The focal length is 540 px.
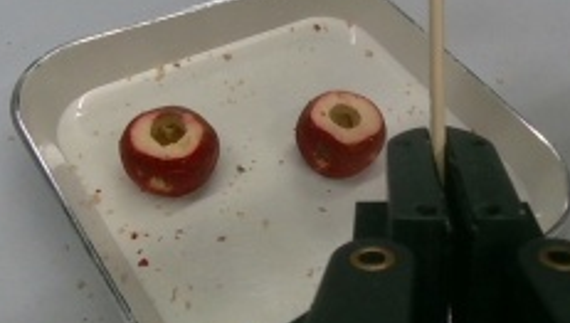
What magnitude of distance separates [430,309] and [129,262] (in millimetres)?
114

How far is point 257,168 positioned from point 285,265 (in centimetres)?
3.7

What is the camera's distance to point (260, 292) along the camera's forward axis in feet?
0.54

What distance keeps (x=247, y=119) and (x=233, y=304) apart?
0.234ft

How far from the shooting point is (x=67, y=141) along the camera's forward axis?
0.631ft

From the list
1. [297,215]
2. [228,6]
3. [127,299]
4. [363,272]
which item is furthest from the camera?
[228,6]

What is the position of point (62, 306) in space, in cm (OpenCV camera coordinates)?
(-6.0, 4.0, 16.1)

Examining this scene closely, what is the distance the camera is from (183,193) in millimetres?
178

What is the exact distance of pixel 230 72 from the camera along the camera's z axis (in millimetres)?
218

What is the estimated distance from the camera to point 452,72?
21.2 centimetres

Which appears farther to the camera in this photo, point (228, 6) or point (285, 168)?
point (228, 6)

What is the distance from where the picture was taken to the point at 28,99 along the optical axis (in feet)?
0.60

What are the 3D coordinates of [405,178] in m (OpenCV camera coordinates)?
(0.019, 0.003, 0.081)

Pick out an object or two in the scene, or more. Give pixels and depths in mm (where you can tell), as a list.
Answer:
- thin wooden skewer (433, 33)
- metal tray (102, 57): 204 mm

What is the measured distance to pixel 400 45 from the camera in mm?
230

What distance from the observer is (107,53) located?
0.670ft

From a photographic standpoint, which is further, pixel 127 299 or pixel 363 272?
pixel 127 299

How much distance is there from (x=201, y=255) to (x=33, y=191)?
5.7cm
